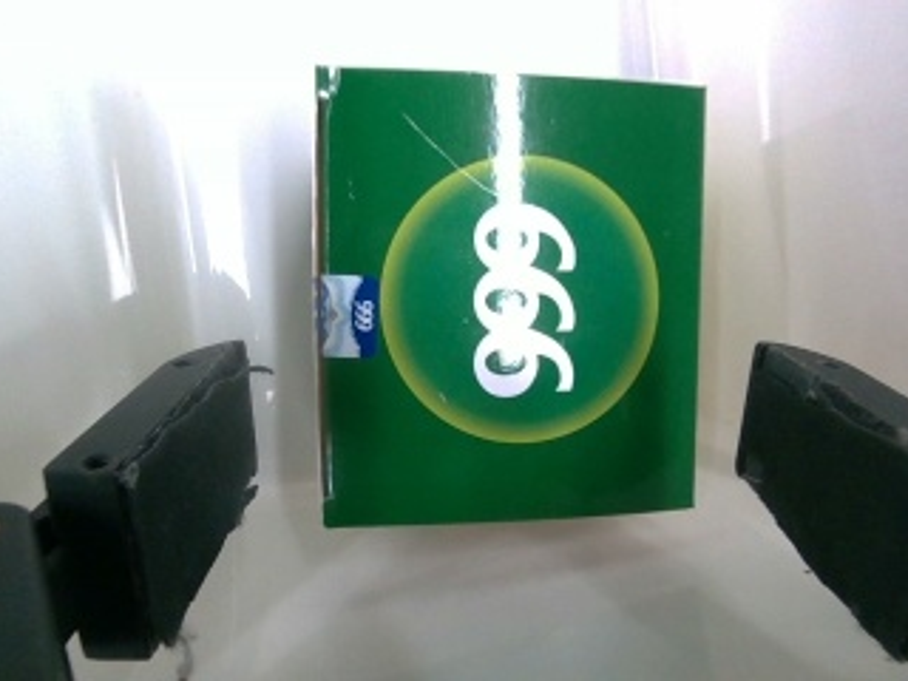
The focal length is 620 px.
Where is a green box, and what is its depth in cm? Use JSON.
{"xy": [509, 185], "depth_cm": 11.8}
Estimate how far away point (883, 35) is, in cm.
20.7
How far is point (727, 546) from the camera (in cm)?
21.3
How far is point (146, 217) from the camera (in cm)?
18.2
